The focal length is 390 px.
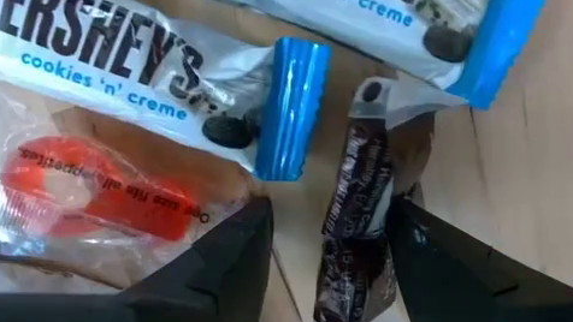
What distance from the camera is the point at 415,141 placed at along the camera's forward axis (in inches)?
3.67

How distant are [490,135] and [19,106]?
4.58 inches

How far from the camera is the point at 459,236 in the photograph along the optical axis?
0.080 meters

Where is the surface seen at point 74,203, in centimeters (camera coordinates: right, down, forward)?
(-5.1, 1.0, 9.4)

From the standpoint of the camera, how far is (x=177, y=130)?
0.276 ft

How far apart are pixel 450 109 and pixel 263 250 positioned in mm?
58

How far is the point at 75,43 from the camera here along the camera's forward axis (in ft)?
0.261

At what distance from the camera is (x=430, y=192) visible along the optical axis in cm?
10.3

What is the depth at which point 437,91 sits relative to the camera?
8.6cm

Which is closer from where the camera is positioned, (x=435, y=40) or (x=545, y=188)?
(x=435, y=40)

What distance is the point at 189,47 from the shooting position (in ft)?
0.271

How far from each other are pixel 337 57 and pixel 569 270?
9.4 centimetres

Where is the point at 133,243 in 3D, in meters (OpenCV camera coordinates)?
(-0.038, 0.020, 0.098)

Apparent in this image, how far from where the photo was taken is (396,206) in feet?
0.318

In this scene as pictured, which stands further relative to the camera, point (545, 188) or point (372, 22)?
point (545, 188)

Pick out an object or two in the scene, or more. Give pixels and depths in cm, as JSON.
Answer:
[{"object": "dark-wrapped bar", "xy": [355, 231], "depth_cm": 9.2}]

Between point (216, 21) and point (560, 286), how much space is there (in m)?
0.084
